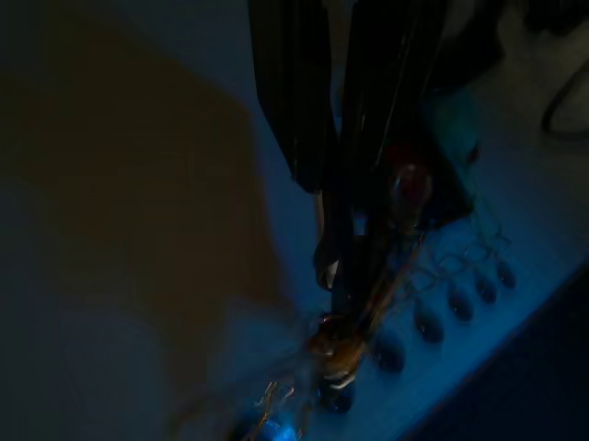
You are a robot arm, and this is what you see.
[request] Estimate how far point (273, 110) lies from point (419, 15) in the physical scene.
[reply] About 0.032 meters.
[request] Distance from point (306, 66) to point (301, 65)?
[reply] About 0.001 meters.
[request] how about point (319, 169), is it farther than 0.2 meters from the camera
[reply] Nope.
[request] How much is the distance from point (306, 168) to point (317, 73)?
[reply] About 0.024 meters.
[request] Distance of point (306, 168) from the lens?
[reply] About 0.088 meters.
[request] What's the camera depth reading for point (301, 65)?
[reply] About 0.068 meters.
